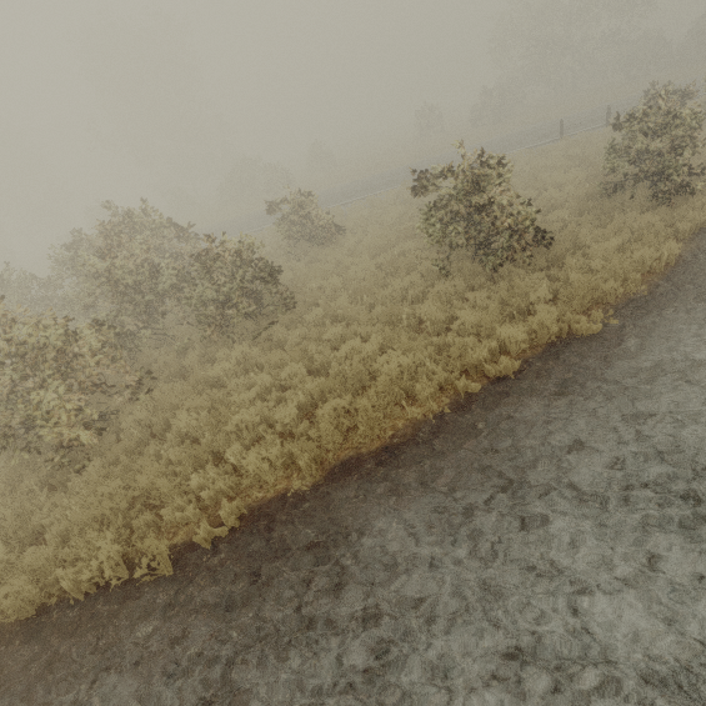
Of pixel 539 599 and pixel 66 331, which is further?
pixel 66 331

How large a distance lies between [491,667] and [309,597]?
1990 millimetres

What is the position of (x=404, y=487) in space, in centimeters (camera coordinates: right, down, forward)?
(70, 182, 536)

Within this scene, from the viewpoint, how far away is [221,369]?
8342 millimetres

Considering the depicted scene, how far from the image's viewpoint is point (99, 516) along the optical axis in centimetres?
581

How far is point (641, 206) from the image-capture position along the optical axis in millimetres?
10195

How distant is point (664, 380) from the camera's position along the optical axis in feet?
18.5

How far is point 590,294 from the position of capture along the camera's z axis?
7541mm

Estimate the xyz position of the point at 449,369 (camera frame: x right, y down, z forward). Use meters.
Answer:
(1.64, 0.28, 6.70)

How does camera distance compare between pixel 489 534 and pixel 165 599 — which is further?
pixel 165 599

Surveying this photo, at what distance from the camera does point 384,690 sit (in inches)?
142

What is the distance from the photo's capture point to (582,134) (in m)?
20.7

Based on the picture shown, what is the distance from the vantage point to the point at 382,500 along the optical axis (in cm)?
528

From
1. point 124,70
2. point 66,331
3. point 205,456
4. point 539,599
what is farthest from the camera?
point 124,70

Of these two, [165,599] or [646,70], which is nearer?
[165,599]

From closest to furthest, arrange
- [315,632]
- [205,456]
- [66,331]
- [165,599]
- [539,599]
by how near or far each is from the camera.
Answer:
1. [539,599]
2. [315,632]
3. [165,599]
4. [205,456]
5. [66,331]

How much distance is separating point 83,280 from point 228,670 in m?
9.99

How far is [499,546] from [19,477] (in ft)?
27.2

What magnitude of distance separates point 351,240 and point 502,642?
12793mm

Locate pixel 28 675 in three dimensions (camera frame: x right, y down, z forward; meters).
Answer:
(-3.69, 3.68, 4.69)

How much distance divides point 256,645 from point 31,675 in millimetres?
2737
